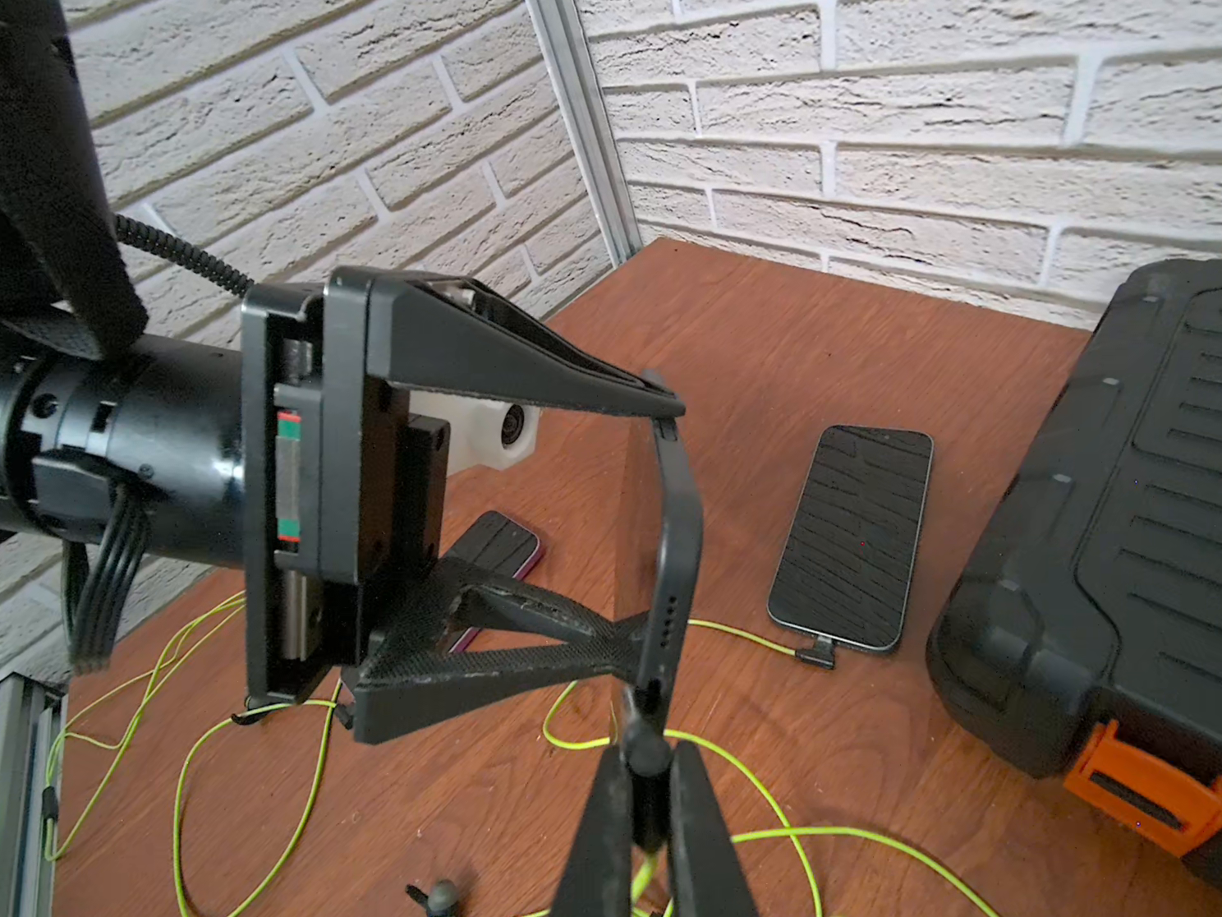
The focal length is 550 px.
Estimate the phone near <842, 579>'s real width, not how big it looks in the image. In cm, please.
My estimate is 6.9 cm.
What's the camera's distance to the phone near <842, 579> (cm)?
I'd estimate 30.5 cm.
